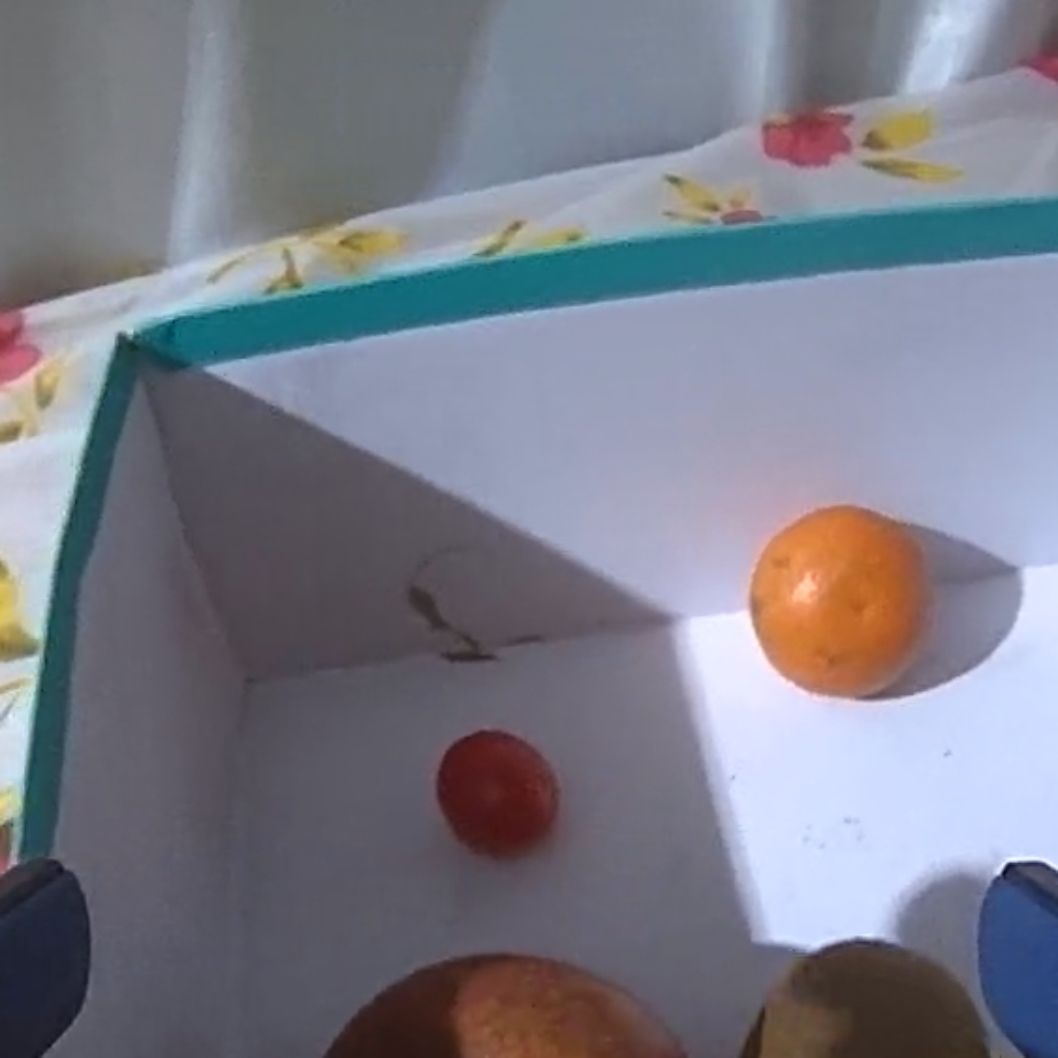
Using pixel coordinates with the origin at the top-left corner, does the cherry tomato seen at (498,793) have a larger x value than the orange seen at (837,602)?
No.
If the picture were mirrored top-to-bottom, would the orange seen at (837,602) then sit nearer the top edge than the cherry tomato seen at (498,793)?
No.
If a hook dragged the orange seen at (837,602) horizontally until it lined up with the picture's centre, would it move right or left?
Left.
